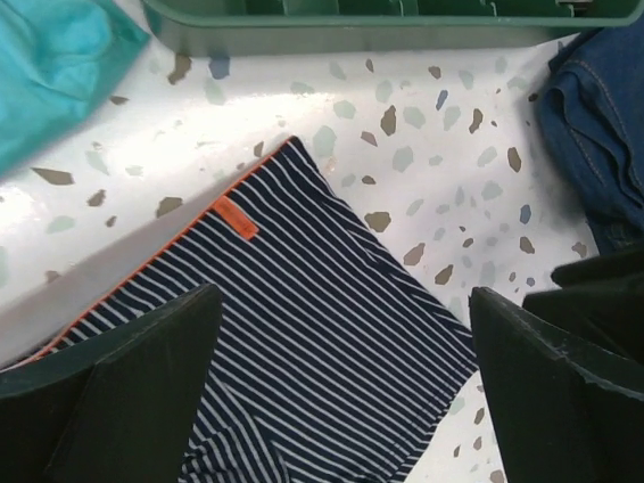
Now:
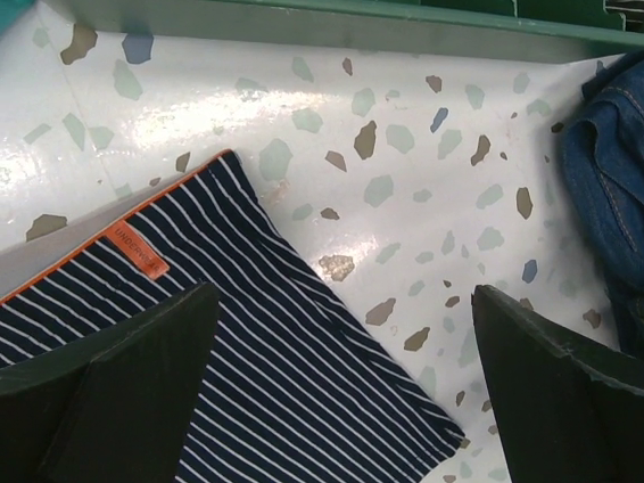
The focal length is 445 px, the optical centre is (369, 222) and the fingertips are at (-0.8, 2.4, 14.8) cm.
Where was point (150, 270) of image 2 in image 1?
[245, 232]
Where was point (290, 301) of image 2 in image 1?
[347, 249]
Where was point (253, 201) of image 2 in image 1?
[316, 172]
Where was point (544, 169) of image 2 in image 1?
[526, 131]
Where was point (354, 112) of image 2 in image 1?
[378, 100]
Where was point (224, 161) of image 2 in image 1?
[292, 144]
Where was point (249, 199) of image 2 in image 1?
[314, 171]
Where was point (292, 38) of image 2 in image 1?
[328, 48]
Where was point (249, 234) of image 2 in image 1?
[315, 197]
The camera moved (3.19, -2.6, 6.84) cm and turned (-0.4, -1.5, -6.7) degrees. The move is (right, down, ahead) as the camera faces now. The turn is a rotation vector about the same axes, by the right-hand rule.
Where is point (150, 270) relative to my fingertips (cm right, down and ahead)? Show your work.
Match in image 1: (245, 232)
Lens distortion: small
With the camera's turn undone = (245, 232) rotated by (0.4, 1.5, 6.7) degrees = (257, 215)
Parallax in x = 257 - 150 = 107 px
Pixels from centre = 257 - 369 = -112 px
Depth = (focal length * move right - pixels from centre * move ahead) / parallax = (445 * 3.19 - (-112) * 6.84) / 107 = (1419.55 - (-766.08)) / 107 = 2185.63 / 107 = 20.4 cm
Right of the camera = (x - centre x) * depth / focal length = (150 - 369) * 20.4 / 445 = -10.0 cm
Down from the camera = (y - centre y) * depth / focal length = (270 - 222) * 20.4 / 445 = 2.2 cm
Offset = (right, down, depth) - fingertips = (-10.0, 2.2, 20.4) - (-0.8, 2.4, 14.8) = (-9.2, -0.2, 5.6) cm
Between the fingers? no
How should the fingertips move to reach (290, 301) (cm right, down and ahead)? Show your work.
Match in image 1: (347, 249)
Lens distortion: small
With the camera's turn undone = (347, 249) rotated by (0.4, 1.5, 6.7) degrees = (356, 244)
Parallax in x = 356 - 290 = 66 px
Pixels from centre = 356 - 369 = -13 px
Depth = (focal length * move right - pixels from centre * move ahead) / parallax = (445 * 3.19 - (-13) * 6.84) / 66 = (1419.55 - (-88.92)) / 66 = 1508.47 / 66 = 22.9 cm
Right of the camera = (x - centre x) * depth / focal length = (290 - 369) * 22.9 / 445 = -4.1 cm
Down from the camera = (y - centre y) * depth / focal length = (301 - 222) * 22.9 / 445 = 4.1 cm
Offset = (right, down, depth) - fingertips = (-4.1, 4.1, 22.9) - (-0.8, 2.4, 14.8) = (-3.3, 1.7, 8.1) cm
Between the fingers? no
